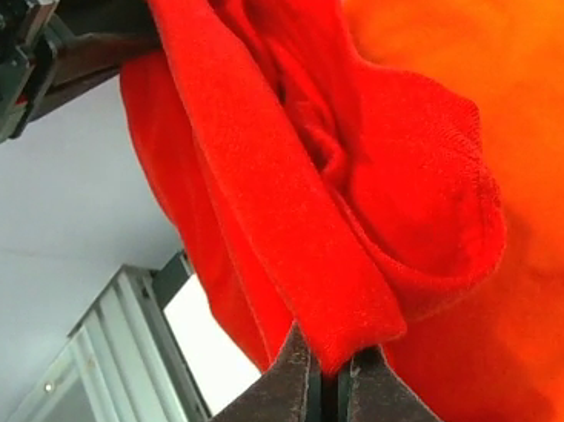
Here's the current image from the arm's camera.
range to the surface at x=406, y=26:
12in
the surface at x=463, y=237 distance from viewpoint:
5in
the surface at x=552, y=178 distance to camera:
10in
range to the surface at x=25, y=108:
9in
camera depth of the surface at x=401, y=223:
6in
direct distance the surface at x=552, y=178–the surface at x=460, y=339:
3in
